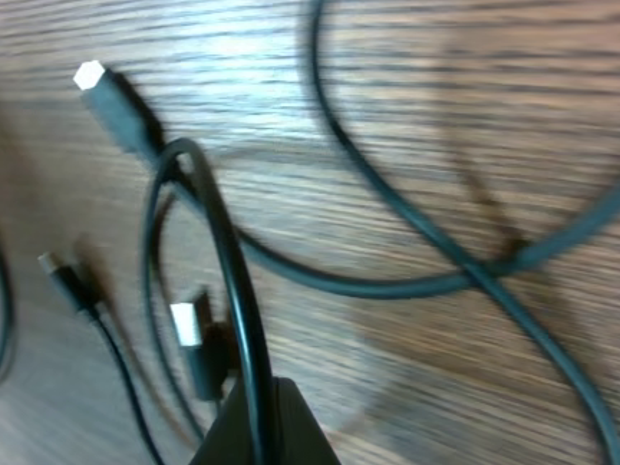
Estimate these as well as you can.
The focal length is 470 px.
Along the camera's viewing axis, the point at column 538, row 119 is 86 mm out.
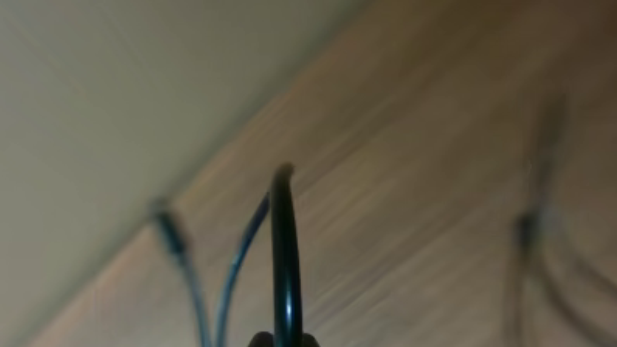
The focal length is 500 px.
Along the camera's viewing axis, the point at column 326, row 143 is 513 mm out.
